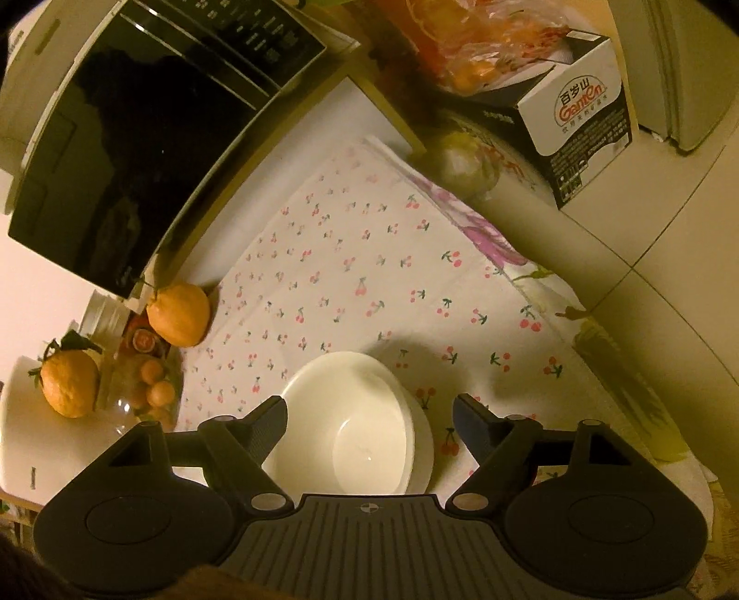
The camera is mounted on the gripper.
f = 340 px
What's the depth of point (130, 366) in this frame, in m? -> Around 0.432 m.
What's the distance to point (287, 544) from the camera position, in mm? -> It's 45 mm away.
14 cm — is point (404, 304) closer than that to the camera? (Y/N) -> N.
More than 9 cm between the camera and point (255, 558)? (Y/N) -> N.
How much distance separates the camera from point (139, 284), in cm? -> It's roughly 47.5 cm from the lens.
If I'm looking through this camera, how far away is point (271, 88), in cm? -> Approximately 33.2 cm.
